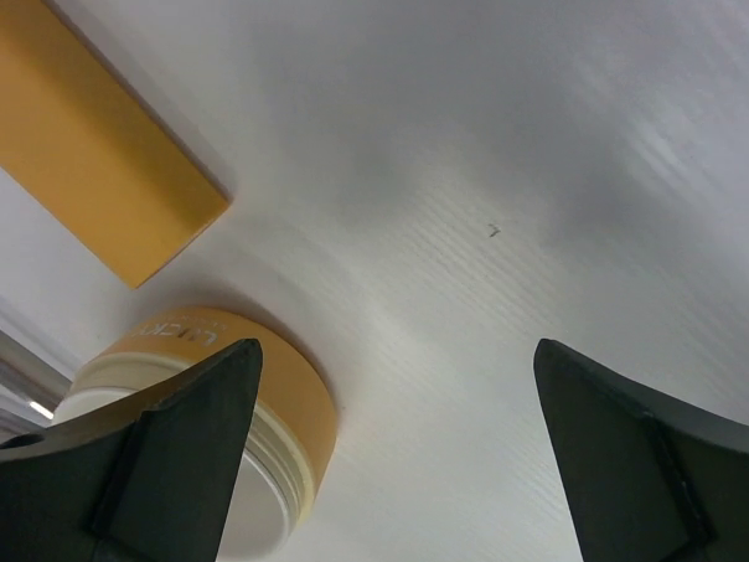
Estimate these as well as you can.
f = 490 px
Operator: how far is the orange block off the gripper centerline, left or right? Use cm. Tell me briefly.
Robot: It's 10.5 centimetres left.
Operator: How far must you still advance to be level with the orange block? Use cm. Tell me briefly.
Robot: Something like 5.8 centimetres.
